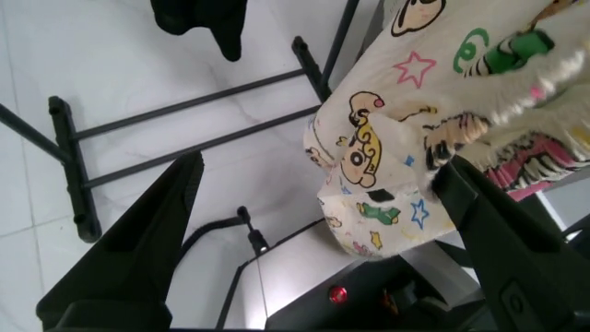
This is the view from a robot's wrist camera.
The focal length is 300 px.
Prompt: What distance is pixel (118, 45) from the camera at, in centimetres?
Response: 91.6

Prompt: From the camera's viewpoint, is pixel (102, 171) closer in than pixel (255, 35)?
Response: Yes.

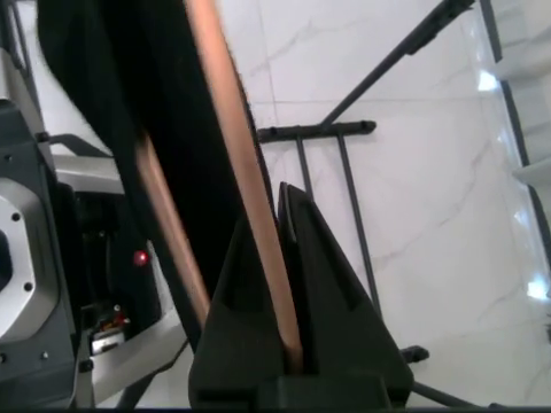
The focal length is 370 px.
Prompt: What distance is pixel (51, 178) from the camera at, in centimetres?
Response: 34.6

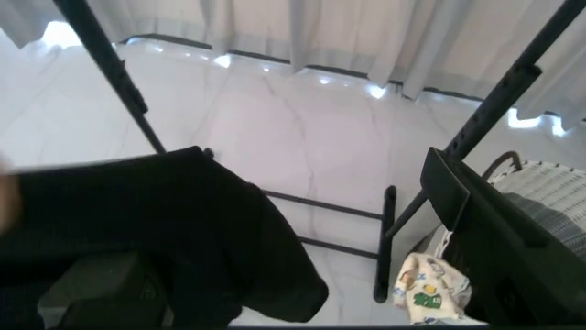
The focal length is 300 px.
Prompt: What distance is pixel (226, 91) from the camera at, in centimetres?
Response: 138.2

